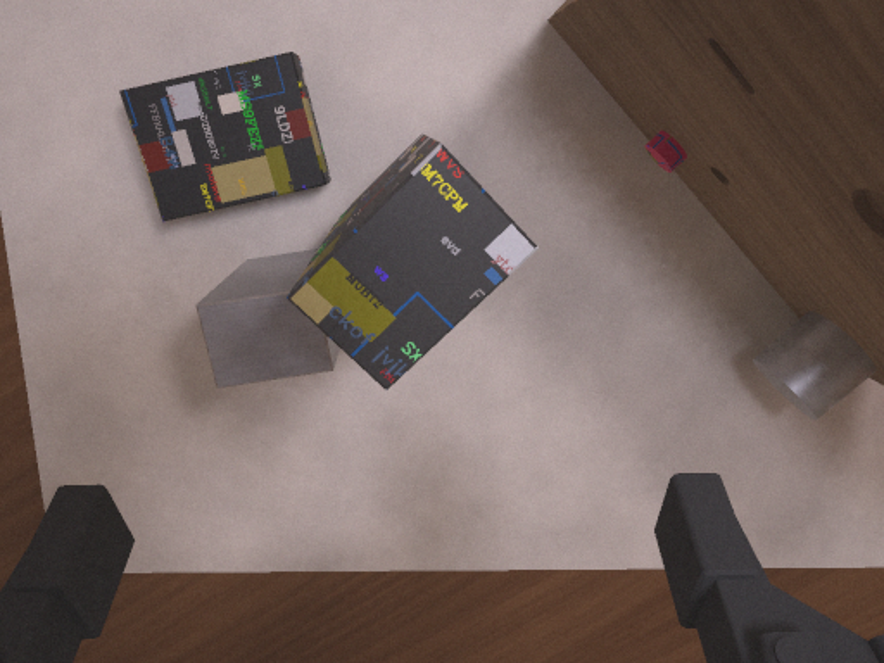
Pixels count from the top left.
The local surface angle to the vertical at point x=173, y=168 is 90°.
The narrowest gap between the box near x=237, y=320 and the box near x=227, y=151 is 2.5 cm.
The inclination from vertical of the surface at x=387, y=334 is 90°.
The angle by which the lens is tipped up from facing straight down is 17°.
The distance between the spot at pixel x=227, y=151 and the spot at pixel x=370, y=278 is 14.4 cm.
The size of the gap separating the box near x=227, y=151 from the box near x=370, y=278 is 1.3 cm.
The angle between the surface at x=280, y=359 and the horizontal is 0°.
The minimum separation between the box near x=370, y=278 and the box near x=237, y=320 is 1.0 cm.
